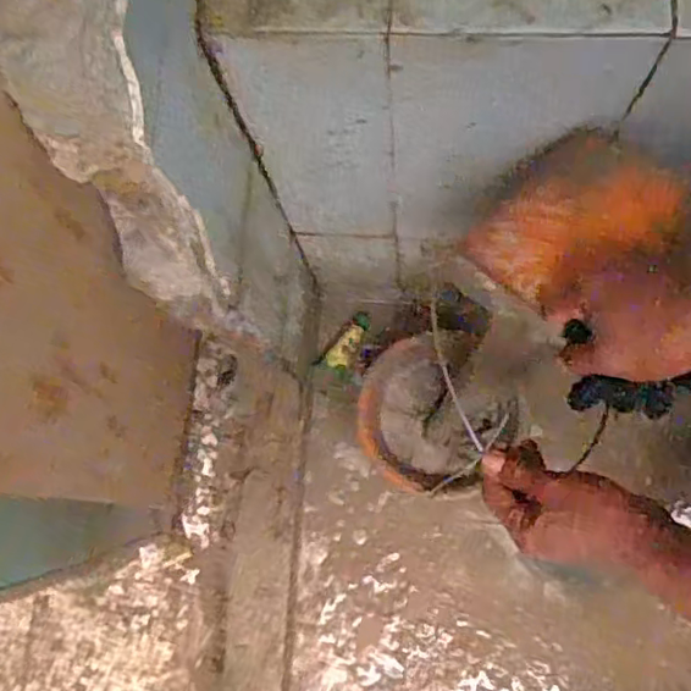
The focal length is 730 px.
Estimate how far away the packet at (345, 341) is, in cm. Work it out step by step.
Edges: (368, 314), (325, 366)
Real span ≈ 11.7 cm
Span in the image = √((368 − 325)² + (366 − 314)²) = 67 px
Distance from the camera = focal length × real span ÷ span in the image = 730 × 11.7 ÷ 67 = 127.5 cm
